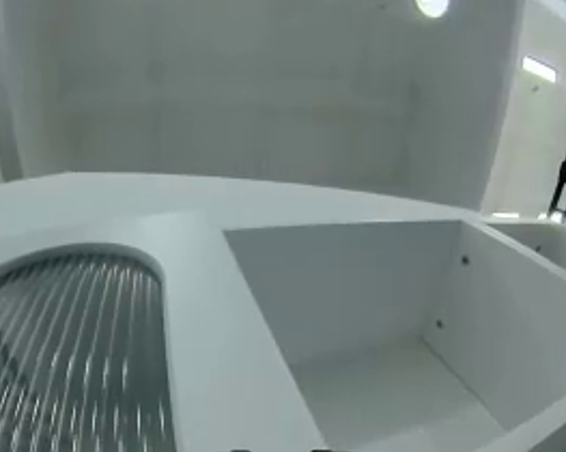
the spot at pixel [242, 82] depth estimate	407 centimeters.
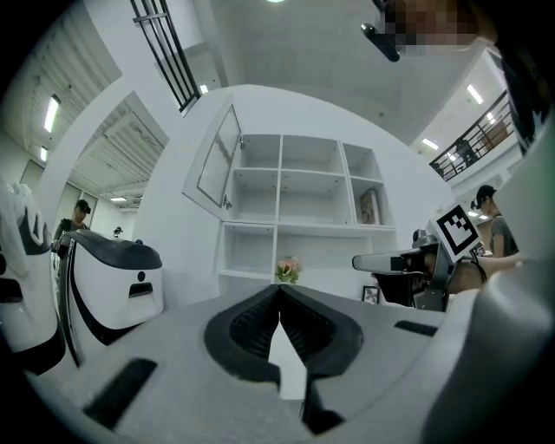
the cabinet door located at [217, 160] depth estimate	53 centimeters.
